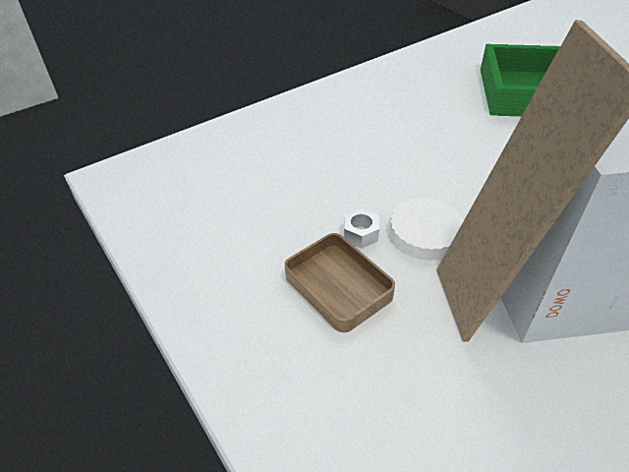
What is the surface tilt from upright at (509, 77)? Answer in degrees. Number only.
90
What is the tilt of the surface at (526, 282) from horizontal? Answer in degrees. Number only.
90
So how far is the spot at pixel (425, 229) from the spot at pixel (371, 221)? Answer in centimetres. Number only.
4.0
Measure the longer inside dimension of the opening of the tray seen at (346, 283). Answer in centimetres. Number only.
6.3
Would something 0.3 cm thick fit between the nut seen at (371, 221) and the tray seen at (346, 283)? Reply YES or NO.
YES
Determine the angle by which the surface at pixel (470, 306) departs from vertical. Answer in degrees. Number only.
13
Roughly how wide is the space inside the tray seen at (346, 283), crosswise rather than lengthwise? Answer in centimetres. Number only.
4.7
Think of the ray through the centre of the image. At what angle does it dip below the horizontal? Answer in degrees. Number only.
46
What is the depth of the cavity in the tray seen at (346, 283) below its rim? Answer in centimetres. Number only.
1.1
